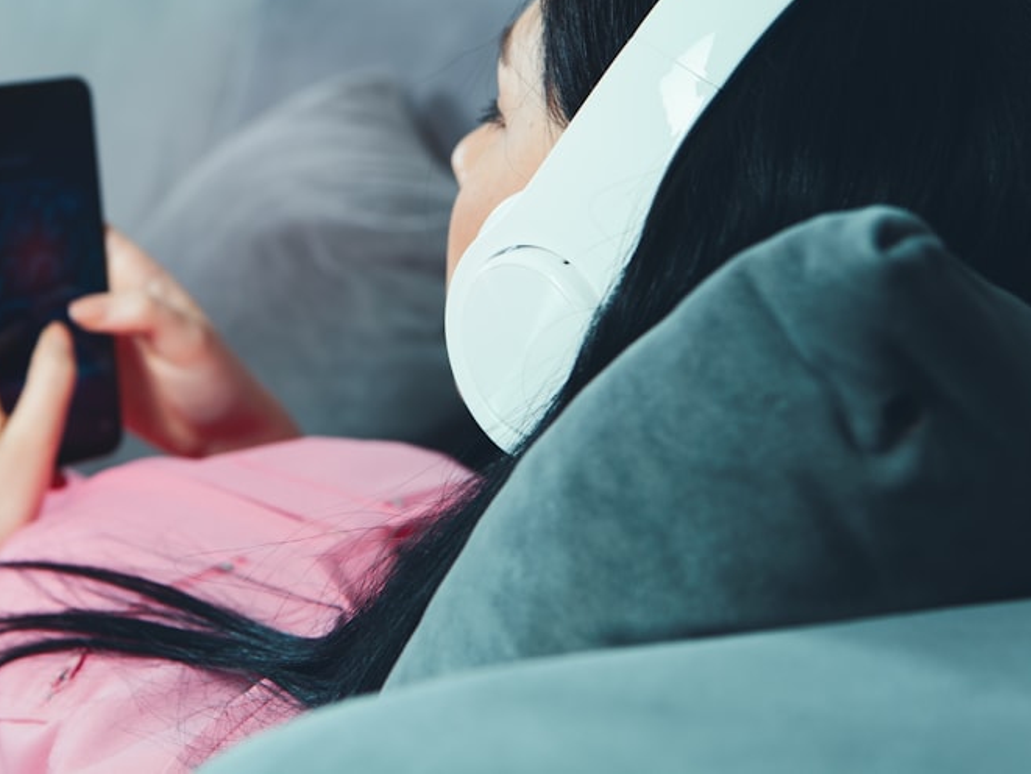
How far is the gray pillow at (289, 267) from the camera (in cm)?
122.3
